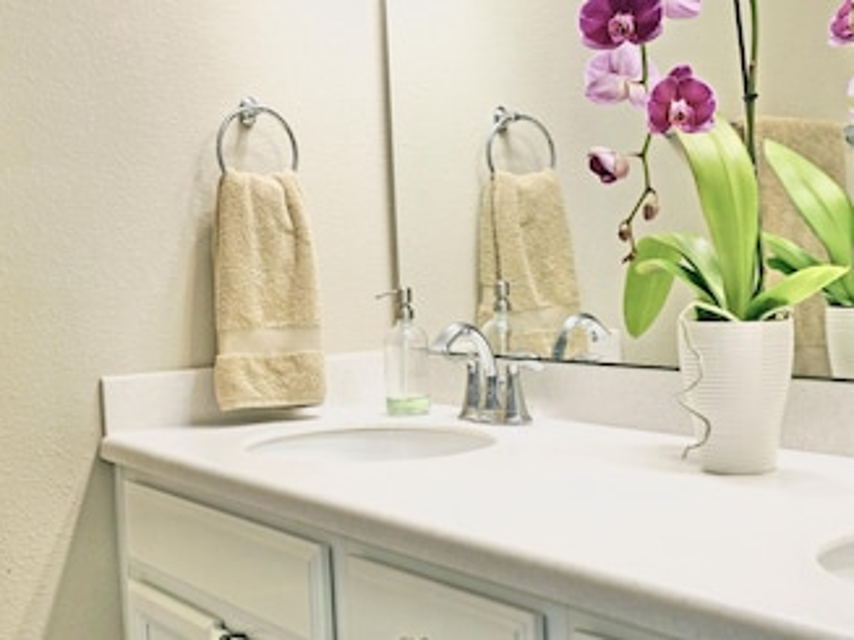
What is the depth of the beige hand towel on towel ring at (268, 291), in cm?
189.3
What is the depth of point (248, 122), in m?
1.946
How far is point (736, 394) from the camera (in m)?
1.297
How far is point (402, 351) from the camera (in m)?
1.953
